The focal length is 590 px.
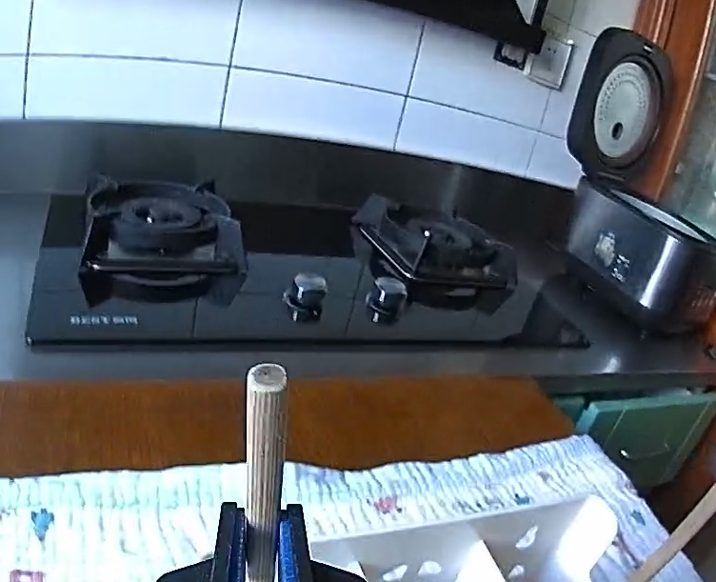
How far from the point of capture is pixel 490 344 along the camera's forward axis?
29.42 inches

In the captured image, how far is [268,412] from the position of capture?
4.01 inches

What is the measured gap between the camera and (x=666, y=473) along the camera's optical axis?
0.969 meters

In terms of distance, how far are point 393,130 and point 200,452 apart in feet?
2.624

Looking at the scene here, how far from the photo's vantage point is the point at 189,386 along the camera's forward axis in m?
0.492

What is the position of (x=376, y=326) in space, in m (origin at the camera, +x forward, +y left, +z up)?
(0.705, -0.022, -0.042)

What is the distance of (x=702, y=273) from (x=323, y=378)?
72.4 centimetres

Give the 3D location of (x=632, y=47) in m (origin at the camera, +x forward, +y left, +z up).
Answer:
(0.957, -0.528, 0.469)

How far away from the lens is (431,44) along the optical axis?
1013mm

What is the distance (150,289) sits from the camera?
0.645 metres

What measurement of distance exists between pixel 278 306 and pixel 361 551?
49.5cm

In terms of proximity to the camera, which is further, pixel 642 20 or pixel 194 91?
pixel 642 20

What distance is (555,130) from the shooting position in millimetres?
1205

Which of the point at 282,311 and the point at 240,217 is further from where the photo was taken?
the point at 240,217

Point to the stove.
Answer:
(295, 273)

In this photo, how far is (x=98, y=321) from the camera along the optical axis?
0.559 meters

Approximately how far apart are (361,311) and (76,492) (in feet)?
1.446
